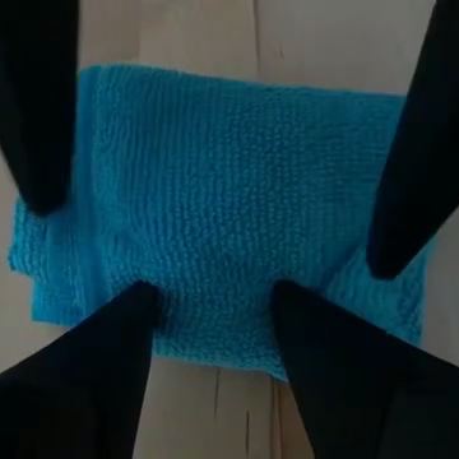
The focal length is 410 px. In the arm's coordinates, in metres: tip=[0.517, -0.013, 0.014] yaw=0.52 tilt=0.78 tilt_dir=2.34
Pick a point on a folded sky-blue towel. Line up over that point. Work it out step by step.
Folded sky-blue towel: pixel (219, 191)
Spot straight below the gripper: (223, 305)
Gap right in the image ≈ 0.002 m
Gap up in the image ≈ 0.028 m
Image right, in the arm's axes = (cos(yaw), sin(yaw)) = (cos(0.52), sin(0.52)) = (0.868, 0.497)
Image up, in the arm's axes = (-sin(yaw), cos(yaw)) = (-0.497, 0.868)
Move = gap right × image right + gap up × image up = 0.002 × (0.868, 0.497) + 0.028 × (-0.497, 0.868) = (-0.012, 0.025) m
Target = tip + move = (0.517, -0.013) + (-0.012, 0.025) = (0.505, 0.012) m
Distance to move = √((-0.012)² + 0.025²) = 0.028 m
Already lined up (within 0.02 m)? 0.028 ≥ 0.02, so no
